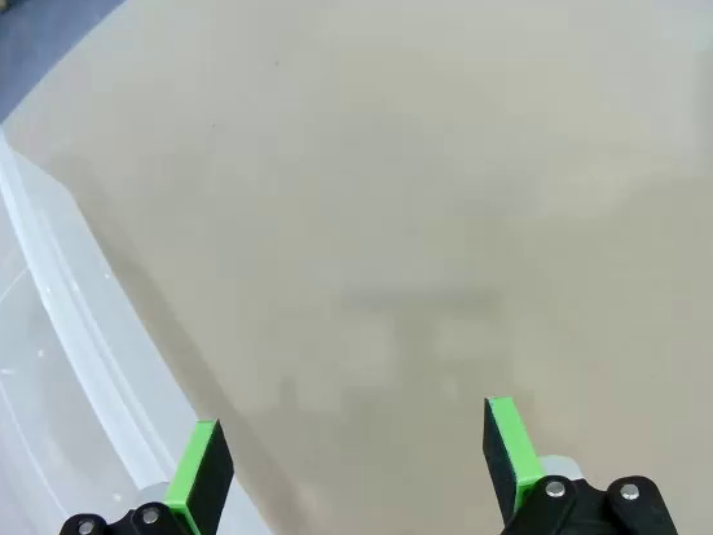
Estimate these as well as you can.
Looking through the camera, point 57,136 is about 11.8 inches away.
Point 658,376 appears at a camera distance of 8.8 inches.
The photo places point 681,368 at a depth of 8.7 inches.
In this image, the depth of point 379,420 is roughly 9.5 inches.
